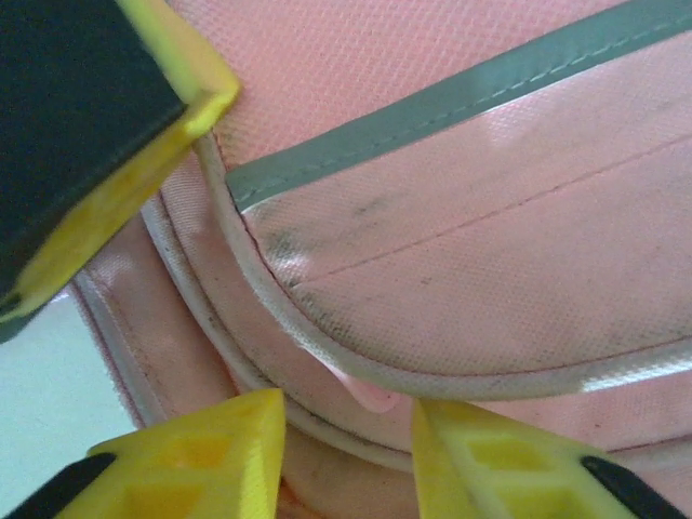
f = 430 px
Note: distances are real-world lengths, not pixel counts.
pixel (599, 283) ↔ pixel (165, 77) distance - 0.08 m
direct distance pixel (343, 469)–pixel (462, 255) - 0.07 m
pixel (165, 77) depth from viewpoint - 0.06 m
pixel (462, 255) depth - 0.08 m
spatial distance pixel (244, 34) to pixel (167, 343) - 0.07 m
